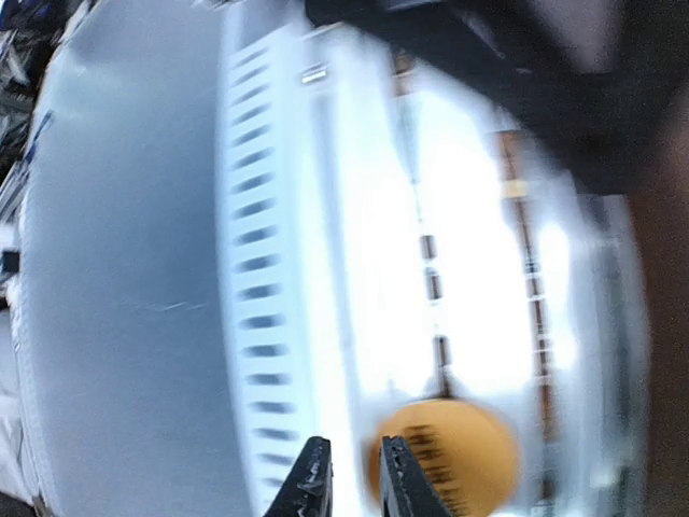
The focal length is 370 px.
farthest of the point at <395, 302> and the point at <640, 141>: The point at <395, 302>.
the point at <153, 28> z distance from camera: 0.21m.
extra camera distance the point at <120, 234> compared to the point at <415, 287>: 0.08m.
